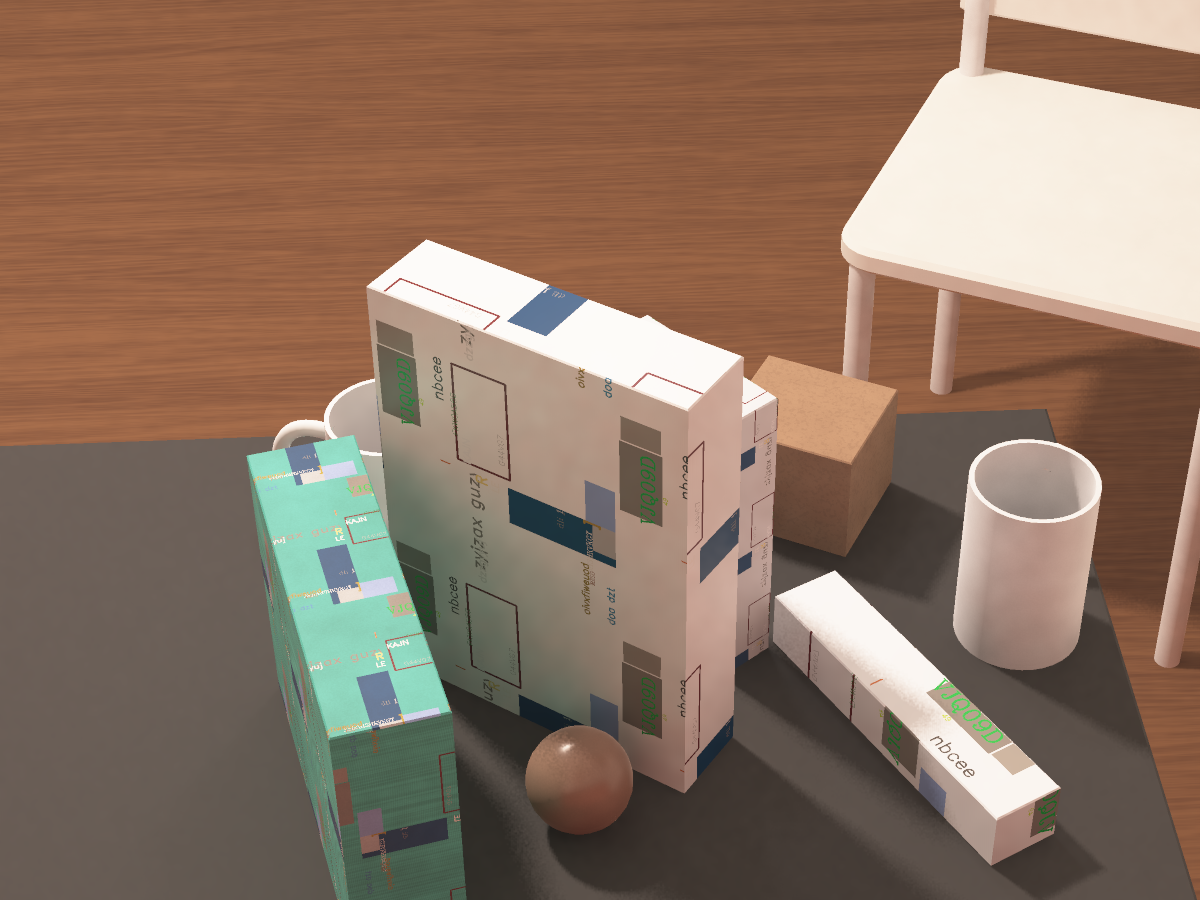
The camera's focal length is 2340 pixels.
[request] depth of the spot at column 178, row 540 relative to the box at pixel column 357, row 678, how much more
No need to be exact. Reply in plain English.
[reply] The distance from the camera to the spot at column 178, row 540 exceeds that to the box at pixel column 357, row 678 by 0.3 metres.
[request] The mug at pixel column 1025, row 558 is how far from the camera? No need to be exact. Reply in plain English.
[reply] The photo places the mug at pixel column 1025, row 558 at a depth of 1.3 metres.
[request] Which is the more faraway one, the spot at column 697, row 694 or the spot at column 195, row 92? Reply in plain English.
[reply] Comparing the spot at column 697, row 694 with the spot at column 195, row 92, the object at greater depth is the spot at column 195, row 92.
